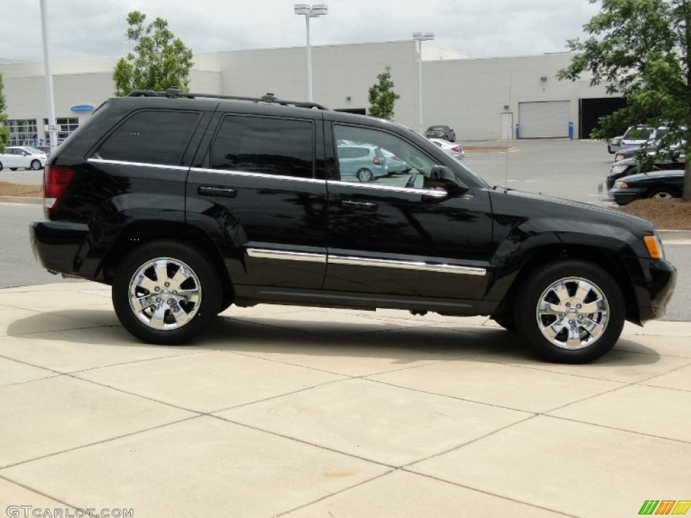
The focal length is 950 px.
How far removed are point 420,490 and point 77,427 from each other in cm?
200

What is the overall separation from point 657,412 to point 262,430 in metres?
2.49

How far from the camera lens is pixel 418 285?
7223 millimetres

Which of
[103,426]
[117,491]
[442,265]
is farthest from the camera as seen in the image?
[442,265]

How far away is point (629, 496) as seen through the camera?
439 cm

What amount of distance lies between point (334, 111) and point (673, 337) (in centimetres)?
375

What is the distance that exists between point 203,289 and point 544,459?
3278mm

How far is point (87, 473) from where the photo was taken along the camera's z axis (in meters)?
4.49

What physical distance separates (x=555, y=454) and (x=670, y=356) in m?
3.19

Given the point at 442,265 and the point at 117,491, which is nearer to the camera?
the point at 117,491

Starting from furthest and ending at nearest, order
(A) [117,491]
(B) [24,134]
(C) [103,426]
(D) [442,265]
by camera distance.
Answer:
(B) [24,134]
(D) [442,265]
(C) [103,426]
(A) [117,491]

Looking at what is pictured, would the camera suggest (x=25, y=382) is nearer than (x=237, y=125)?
Yes

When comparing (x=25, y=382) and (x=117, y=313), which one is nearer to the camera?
(x=25, y=382)

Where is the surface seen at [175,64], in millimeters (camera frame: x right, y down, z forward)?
(-5039, -5747, 28052)

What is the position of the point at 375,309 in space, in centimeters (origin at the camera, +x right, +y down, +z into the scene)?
(23, 39, 740)

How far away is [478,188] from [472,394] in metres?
1.82

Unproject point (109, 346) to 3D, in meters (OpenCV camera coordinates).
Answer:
(-1.82, 0.67, 7.32)

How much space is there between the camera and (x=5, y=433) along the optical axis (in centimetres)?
506

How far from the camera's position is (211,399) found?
19.2ft

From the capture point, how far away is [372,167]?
292 inches

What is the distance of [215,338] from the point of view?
7839 mm

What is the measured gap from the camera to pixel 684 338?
8.60 m

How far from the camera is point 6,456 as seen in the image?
4697 millimetres
